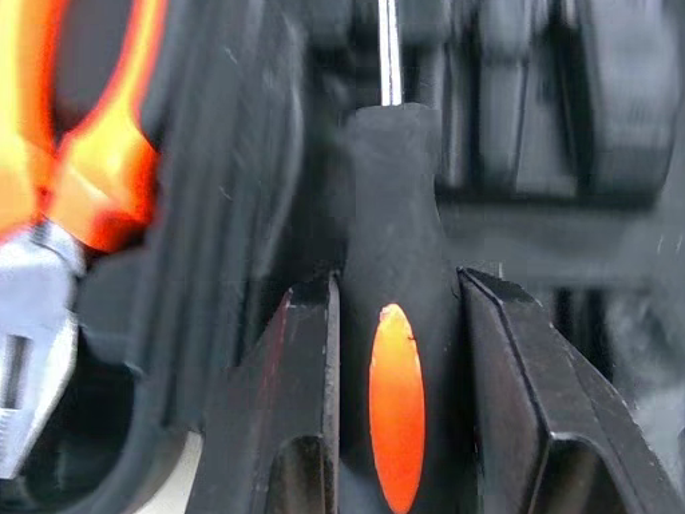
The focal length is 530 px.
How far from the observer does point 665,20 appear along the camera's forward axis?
12.0 cm

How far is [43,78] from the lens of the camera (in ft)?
0.415

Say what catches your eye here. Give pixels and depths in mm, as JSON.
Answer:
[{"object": "screwdriver", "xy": [392, 379], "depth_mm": 78}]

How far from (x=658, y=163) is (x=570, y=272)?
30 millimetres

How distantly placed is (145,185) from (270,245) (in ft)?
0.099

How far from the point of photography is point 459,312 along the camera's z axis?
85 mm

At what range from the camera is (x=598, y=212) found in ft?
0.385

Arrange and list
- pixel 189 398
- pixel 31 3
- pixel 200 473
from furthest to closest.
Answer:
pixel 31 3 → pixel 189 398 → pixel 200 473

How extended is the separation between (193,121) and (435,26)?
60mm

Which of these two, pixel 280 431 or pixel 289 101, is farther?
pixel 289 101

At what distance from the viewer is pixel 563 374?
6.5 centimetres

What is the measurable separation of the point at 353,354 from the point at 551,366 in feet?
0.097

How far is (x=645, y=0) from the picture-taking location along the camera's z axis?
120mm

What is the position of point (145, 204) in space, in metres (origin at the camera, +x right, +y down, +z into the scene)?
(-0.042, -0.011, 0.114)

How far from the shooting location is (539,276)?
0.116 m

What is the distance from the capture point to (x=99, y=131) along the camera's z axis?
11.5 cm

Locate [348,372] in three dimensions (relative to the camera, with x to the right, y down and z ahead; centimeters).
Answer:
(0.1, 1.8, 8.2)

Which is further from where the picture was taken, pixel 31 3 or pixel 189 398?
pixel 31 3
